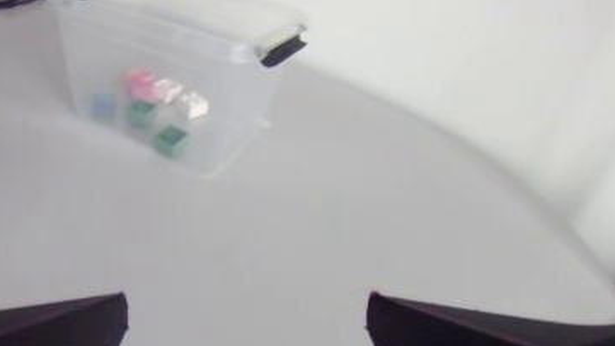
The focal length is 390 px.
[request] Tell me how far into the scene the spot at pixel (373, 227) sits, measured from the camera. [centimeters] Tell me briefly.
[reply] The depth is 45.8 centimetres.
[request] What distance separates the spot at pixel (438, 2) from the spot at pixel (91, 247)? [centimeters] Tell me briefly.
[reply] They're about 66.7 centimetres apart.
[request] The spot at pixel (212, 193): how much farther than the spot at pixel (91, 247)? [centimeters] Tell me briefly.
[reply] 10.4 centimetres.
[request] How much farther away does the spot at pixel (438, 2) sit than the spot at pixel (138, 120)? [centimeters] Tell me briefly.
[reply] Something like 20.8 centimetres.
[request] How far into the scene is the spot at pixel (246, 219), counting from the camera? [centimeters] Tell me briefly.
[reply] 40.7 centimetres or so.
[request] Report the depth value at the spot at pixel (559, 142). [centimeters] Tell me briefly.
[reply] Its depth is about 66.1 centimetres.
